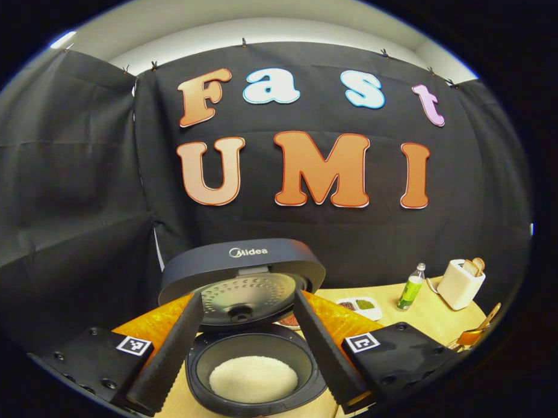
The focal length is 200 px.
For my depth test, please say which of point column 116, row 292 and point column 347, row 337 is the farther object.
Point column 116, row 292
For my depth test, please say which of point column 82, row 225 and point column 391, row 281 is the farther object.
Point column 391, row 281
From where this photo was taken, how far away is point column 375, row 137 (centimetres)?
~61.6 cm
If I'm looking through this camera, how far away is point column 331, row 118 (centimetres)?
~63.4 cm
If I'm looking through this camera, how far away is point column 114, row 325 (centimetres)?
~48.0 cm
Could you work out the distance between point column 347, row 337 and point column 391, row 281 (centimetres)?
~82.0 cm
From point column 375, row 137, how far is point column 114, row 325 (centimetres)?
~145.1 cm
